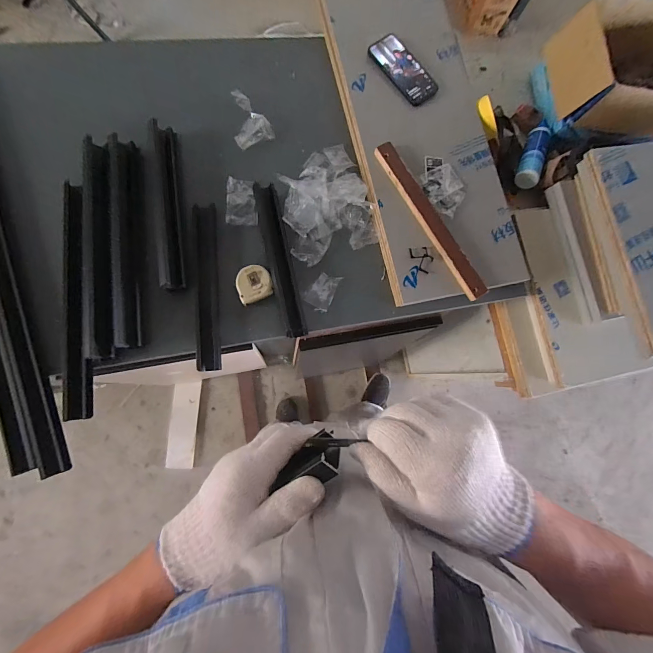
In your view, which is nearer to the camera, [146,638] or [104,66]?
[146,638]

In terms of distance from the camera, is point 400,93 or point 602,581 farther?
point 400,93

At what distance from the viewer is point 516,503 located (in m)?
0.255

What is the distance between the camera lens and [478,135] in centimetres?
69.2

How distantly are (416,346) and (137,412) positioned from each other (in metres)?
1.123

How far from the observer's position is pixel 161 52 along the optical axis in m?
0.620

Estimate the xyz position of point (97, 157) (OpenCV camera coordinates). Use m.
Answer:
(-0.421, -0.311, 0.597)

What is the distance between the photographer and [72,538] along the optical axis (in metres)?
1.257

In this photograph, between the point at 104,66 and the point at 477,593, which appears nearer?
the point at 477,593

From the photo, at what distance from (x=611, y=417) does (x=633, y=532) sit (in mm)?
406

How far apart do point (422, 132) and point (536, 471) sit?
4.301ft

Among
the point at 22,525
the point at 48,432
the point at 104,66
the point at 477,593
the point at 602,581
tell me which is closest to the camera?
the point at 477,593

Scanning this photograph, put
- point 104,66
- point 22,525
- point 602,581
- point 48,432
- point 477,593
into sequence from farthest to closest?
point 22,525 → point 104,66 → point 48,432 → point 602,581 → point 477,593

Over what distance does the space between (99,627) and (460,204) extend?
0.780 metres

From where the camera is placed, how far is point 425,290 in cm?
64.5

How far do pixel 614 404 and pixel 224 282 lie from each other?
62.62 inches

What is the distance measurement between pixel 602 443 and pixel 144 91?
6.312ft

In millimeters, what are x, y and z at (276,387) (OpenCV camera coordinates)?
(-210, 254, 1352)

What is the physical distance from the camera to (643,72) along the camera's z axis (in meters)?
0.832

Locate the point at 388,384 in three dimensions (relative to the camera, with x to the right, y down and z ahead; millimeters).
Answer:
(256, 239, 1350)

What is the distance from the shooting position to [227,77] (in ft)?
2.187

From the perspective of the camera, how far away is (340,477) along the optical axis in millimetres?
291

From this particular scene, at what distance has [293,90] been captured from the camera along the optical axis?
70.4cm
